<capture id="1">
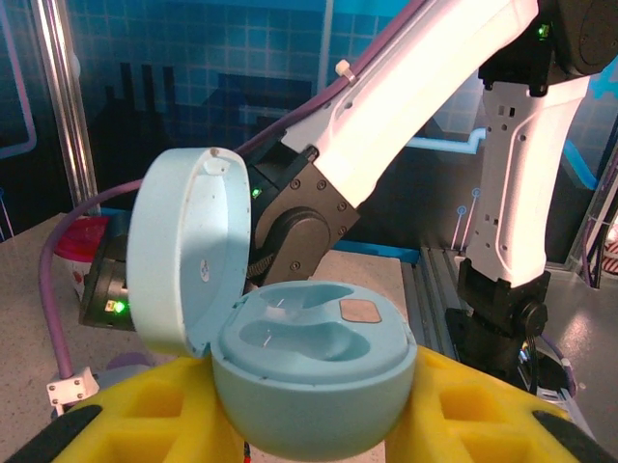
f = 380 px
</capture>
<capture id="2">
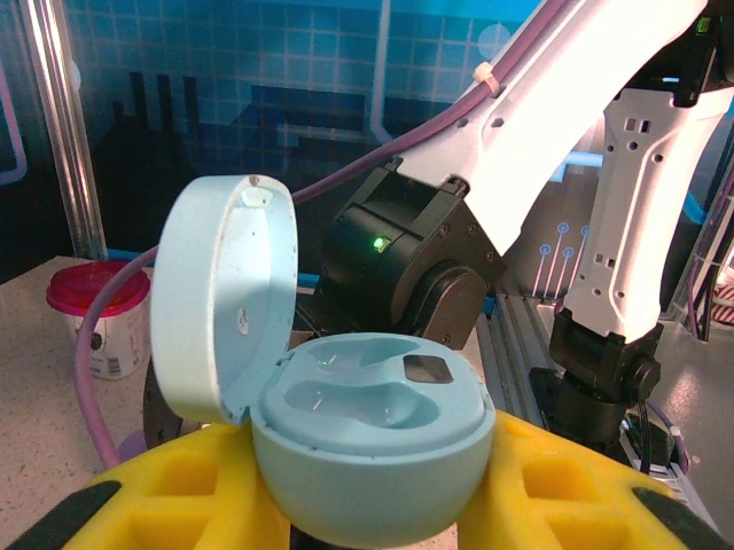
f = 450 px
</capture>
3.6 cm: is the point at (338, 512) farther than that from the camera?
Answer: yes
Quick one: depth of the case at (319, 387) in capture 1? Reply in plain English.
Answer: The case at (319, 387) in capture 1 appears at a camera distance of 6.2 cm.
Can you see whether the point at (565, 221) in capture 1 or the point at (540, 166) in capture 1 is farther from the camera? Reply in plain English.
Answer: Between the point at (565, 221) in capture 1 and the point at (540, 166) in capture 1, the greater distance from the camera belongs to the point at (565, 221) in capture 1.
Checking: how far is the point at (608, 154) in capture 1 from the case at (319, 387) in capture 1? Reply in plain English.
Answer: The distance of the point at (608, 154) in capture 1 from the case at (319, 387) in capture 1 is about 78.6 cm.
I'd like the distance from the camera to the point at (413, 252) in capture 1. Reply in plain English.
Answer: From where the picture was taken, the point at (413, 252) in capture 1 is about 75.5 cm away.
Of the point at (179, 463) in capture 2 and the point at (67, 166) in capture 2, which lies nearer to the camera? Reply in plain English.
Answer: Between the point at (67, 166) in capture 2 and the point at (179, 463) in capture 2, the nearer to the camera turns out to be the point at (179, 463) in capture 2.
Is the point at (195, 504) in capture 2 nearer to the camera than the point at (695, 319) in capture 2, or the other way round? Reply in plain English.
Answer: When the point at (695, 319) in capture 2 and the point at (195, 504) in capture 2 are compared by distance to the camera, the closer is the point at (195, 504) in capture 2.
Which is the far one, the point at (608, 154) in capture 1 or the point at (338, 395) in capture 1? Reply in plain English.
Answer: Of the point at (608, 154) in capture 1 and the point at (338, 395) in capture 1, the camera is farther from the point at (608, 154) in capture 1.
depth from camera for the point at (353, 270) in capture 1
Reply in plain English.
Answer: Looking through the camera, the point at (353, 270) in capture 1 is about 65.7 cm away.
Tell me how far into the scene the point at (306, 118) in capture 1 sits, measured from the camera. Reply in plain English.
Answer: The point at (306, 118) in capture 1 is at a depth of 25.5 cm.
